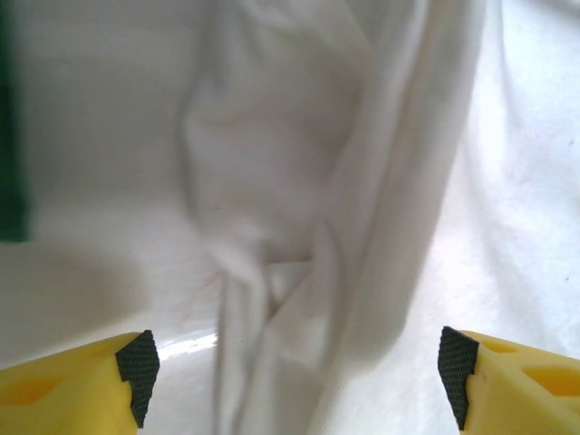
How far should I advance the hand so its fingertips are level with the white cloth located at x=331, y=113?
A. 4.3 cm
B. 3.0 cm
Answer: A. 4.3 cm
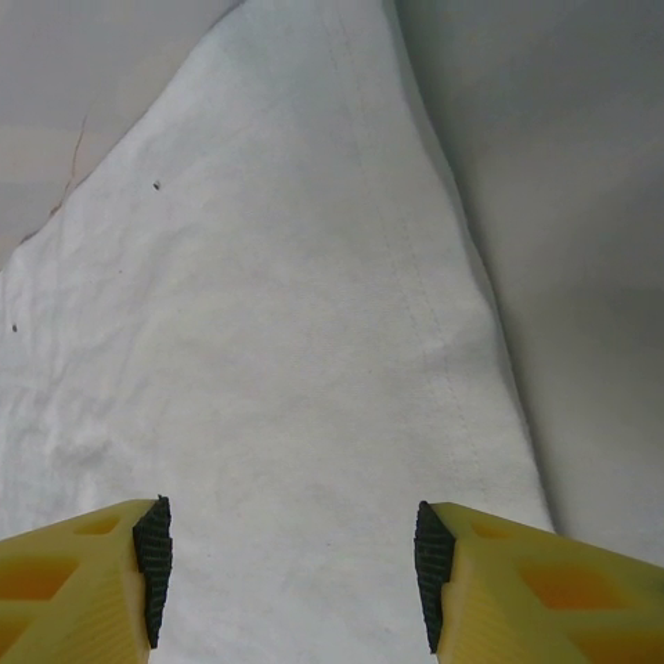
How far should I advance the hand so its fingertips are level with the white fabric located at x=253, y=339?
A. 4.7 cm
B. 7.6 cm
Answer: B. 7.6 cm
